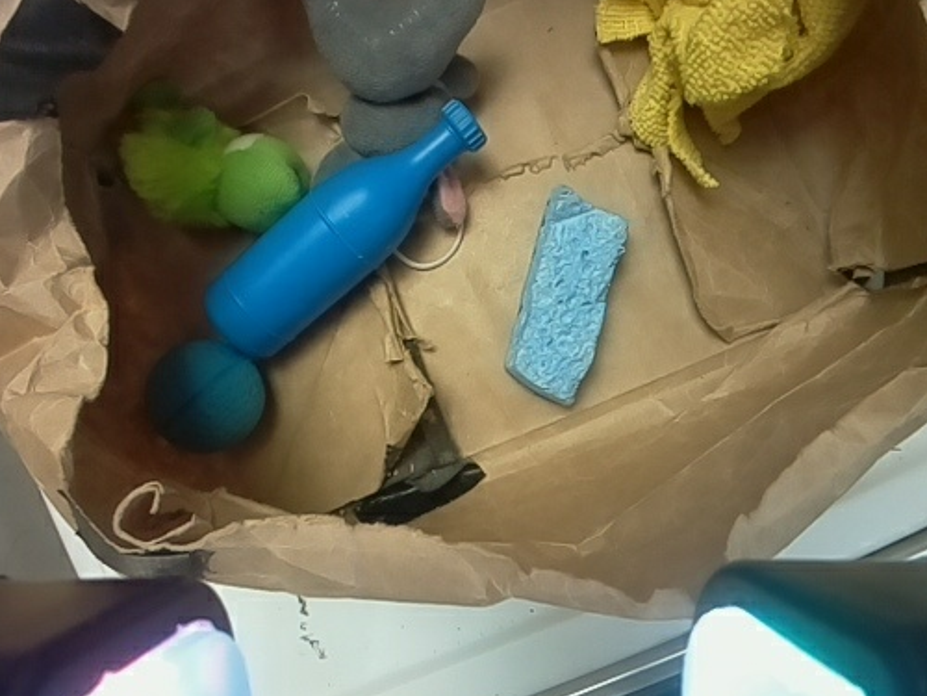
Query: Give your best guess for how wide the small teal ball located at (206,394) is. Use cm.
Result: 4.0 centimetres or so.
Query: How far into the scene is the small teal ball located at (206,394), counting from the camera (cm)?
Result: Roughly 20.7 centimetres from the viewpoint.
